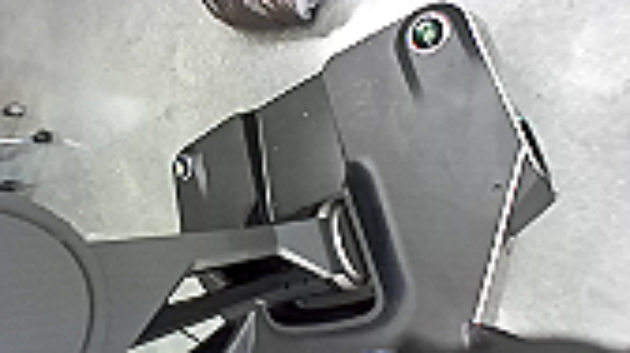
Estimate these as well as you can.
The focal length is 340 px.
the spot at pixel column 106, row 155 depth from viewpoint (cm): 142.3
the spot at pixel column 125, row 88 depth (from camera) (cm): 134.1
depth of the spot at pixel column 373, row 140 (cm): 50.5
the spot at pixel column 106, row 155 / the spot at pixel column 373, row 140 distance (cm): 132.8
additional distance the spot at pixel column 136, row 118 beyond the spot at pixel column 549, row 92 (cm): 67.5
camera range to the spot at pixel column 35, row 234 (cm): 19.2
